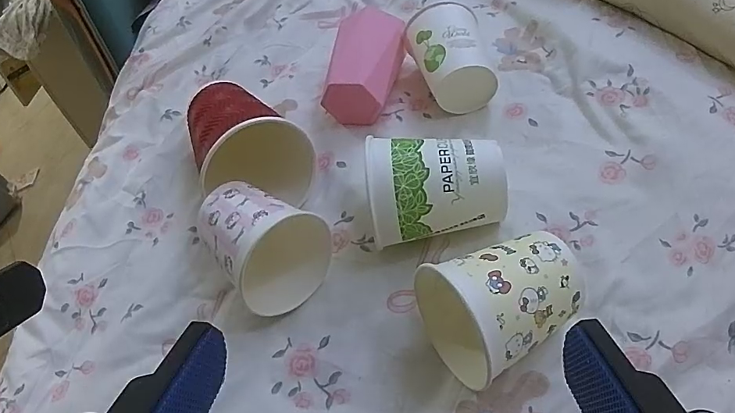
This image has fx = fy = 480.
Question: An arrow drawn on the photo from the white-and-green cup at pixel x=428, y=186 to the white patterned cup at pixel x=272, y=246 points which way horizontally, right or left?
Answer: left

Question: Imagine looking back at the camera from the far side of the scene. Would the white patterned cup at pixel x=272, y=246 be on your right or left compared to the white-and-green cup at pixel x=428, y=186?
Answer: right

